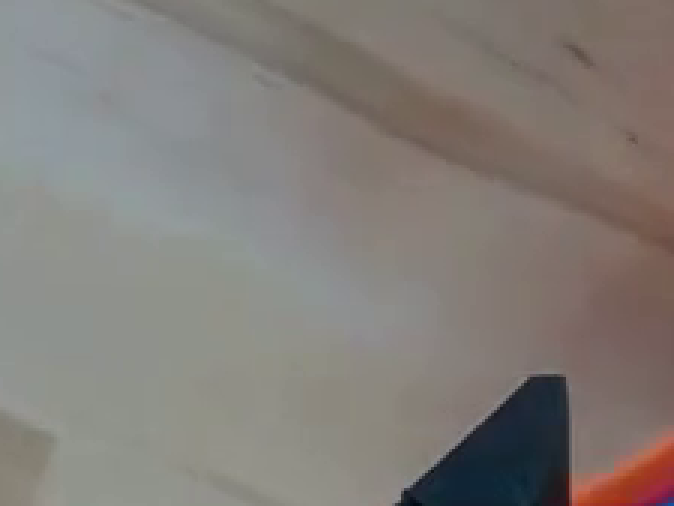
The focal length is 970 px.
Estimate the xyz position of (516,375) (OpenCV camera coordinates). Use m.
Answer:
(0.032, 0.022, 0.172)

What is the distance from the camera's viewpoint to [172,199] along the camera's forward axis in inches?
6.81

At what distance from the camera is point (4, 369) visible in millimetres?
194

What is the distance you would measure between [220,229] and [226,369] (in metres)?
0.027

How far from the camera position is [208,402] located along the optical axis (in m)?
0.188

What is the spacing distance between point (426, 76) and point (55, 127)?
0.062m

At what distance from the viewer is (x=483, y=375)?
0.173 m

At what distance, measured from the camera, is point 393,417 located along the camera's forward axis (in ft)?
0.593

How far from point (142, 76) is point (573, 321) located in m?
0.081

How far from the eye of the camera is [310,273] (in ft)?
0.566

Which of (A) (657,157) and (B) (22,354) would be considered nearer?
(A) (657,157)

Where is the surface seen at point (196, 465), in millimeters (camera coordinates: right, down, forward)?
(-25, 40, 194)

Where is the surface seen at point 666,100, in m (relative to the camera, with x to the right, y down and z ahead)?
(0.052, -0.024, 0.146)

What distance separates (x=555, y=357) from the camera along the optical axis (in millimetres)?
169

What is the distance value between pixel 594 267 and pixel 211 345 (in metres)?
0.070

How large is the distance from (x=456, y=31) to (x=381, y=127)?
2.0 cm

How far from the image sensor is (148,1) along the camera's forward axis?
0.160 m

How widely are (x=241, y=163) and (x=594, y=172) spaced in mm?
58

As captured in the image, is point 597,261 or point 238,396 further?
point 238,396

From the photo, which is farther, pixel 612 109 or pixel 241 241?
pixel 241 241

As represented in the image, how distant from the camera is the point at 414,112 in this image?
157mm
